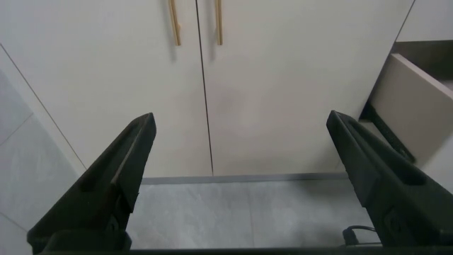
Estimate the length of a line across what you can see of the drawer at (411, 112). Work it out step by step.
True span ≈ 23.1 cm
Edge pixels: (411, 44), (411, 152)
Span in the image = 152 - 44 = 108 px
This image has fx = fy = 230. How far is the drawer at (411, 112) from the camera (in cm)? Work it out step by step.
Distance from the camera = focal length × true span / span in the image = 230 × 23.1 / 108 = 49.2 cm
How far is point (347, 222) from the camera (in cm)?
74.5
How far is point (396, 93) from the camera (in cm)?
49.9
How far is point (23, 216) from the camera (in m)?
0.555
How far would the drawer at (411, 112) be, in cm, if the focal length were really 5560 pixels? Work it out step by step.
Distance from the camera = focal length × true span / span in the image = 5560 × 23.1 / 108 = 1189.2 cm
